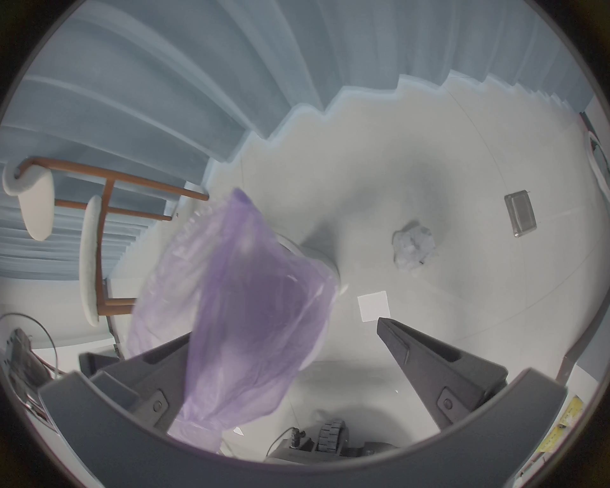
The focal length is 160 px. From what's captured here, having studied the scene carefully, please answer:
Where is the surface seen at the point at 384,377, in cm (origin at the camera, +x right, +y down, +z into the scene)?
(22.2, 36.7, 34.9)

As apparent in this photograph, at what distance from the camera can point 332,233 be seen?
43.1cm

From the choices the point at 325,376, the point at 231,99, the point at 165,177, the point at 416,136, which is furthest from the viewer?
the point at 165,177

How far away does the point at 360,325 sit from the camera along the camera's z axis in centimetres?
38.9

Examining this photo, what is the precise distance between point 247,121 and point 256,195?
0.24m

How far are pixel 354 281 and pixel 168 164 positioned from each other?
2.419 feet

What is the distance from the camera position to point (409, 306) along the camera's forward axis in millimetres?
348

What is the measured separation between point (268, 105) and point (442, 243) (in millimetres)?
615

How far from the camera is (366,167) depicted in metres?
0.41

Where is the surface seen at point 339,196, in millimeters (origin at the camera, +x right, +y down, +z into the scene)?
(97, -129, 430)

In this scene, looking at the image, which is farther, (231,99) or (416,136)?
(416,136)

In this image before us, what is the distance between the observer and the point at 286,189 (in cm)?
49.2

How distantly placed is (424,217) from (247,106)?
0.55m

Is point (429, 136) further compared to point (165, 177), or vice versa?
point (165, 177)

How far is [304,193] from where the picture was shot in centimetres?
46.9

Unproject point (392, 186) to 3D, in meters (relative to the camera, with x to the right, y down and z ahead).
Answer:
(0.229, -0.150, 0.378)

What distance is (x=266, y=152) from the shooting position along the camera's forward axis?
0.53 m

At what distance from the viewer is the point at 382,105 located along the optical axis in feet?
1.27

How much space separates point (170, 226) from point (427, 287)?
3.720ft

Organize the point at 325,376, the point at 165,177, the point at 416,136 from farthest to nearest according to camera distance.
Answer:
1. the point at 165,177
2. the point at 325,376
3. the point at 416,136

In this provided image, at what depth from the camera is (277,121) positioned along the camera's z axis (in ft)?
1.53

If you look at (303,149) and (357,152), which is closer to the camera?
(357,152)

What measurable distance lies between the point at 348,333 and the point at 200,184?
2.587ft
